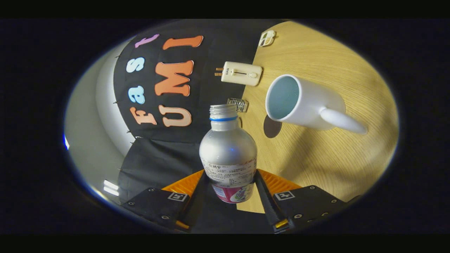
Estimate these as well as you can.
Question: If a scanner read this picture from top to bottom, which of the white cup or the bottle at (229, 151) would get scanned first?
Answer: the white cup

Question: A scan reads the image's pixels row by row starting from the bottom. Which does it reach first, the white cup or the bottle at (229, 151)?
Answer: the bottle

Question: Which way should the white cup slide to reach the farther side edge of the photo, left or right?
Answer: left

Question: If the goal is to get the white cup nearer the photo's vertical midline, should I tap its right or left side?
Answer: right

